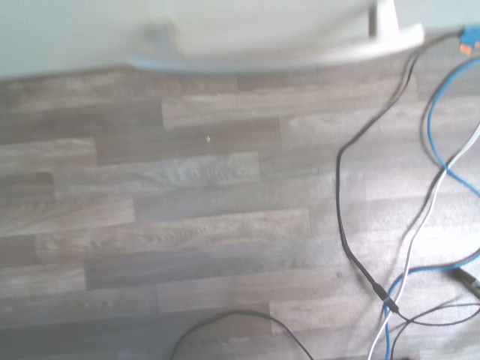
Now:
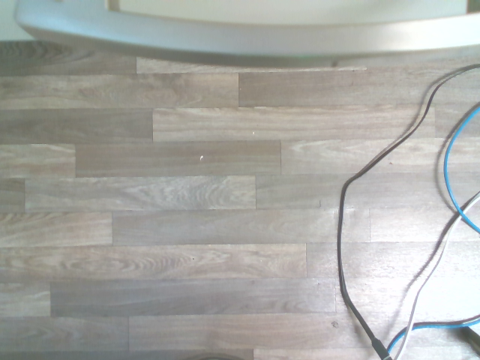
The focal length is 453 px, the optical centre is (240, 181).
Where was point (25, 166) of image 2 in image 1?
[52, 160]
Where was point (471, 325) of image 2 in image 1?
[462, 266]
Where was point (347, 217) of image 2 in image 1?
[344, 181]
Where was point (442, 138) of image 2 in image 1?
[425, 102]
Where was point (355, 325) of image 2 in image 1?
[358, 274]
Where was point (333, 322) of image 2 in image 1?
[337, 273]
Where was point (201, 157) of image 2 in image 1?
[208, 138]
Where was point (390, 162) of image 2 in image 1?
[379, 128]
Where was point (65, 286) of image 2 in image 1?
[98, 262]
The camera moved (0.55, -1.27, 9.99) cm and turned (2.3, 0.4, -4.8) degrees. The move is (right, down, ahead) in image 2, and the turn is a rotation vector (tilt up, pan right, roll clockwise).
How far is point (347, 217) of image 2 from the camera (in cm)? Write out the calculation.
In image 1: (344, 181)
Lens distortion: small
With the camera's turn undone = (344, 181) rotated by (-2.3, -0.4, 4.8) degrees = (340, 208)
Parallax in y = 208 - 217 = -9 px, too small to triangulate
Depth by eye ≈ 87.9 cm
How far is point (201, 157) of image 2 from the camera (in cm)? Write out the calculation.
In image 1: (208, 138)
Lens distortion: small
With the camera's turn undone = (208, 138) rotated by (-2.3, -0.4, 4.8) degrees = (208, 154)
Parallax in x = 208 - 201 = 7 px, too small to triangulate
Depth by eye ≈ 88.3 cm
